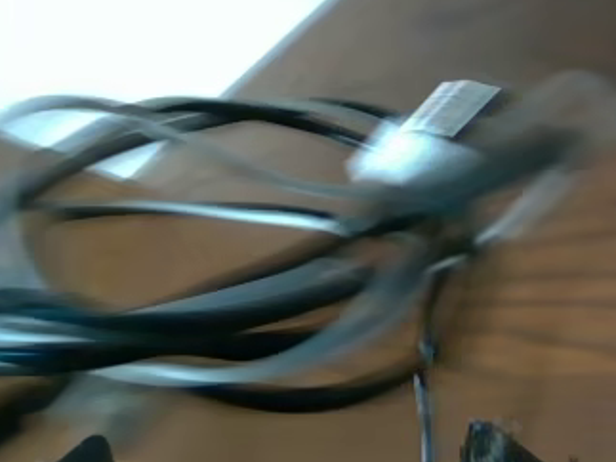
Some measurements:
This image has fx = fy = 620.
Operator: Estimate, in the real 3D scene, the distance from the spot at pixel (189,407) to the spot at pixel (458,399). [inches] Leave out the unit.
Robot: 12.2
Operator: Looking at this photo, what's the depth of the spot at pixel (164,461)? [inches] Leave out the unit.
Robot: 21.3
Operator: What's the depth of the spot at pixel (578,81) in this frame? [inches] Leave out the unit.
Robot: 11.9
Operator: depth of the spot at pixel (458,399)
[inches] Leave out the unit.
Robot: 11.6
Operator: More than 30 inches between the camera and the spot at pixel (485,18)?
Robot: no
